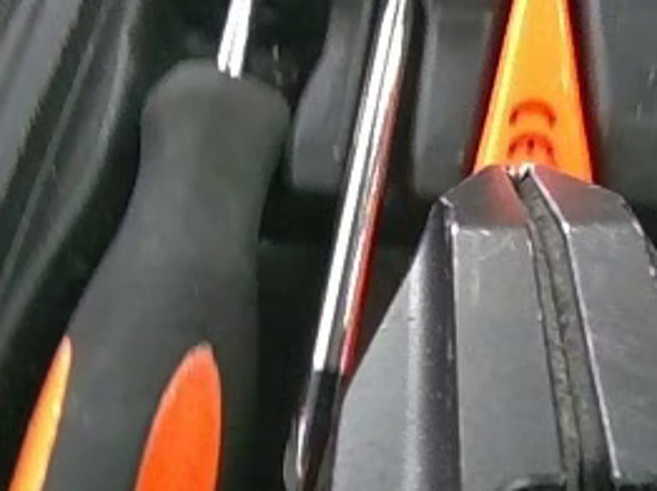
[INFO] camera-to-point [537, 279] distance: 70mm
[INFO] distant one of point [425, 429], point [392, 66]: point [392, 66]
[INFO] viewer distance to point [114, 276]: 115mm
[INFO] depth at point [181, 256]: 115mm
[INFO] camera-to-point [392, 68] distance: 129mm
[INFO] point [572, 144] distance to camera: 118mm
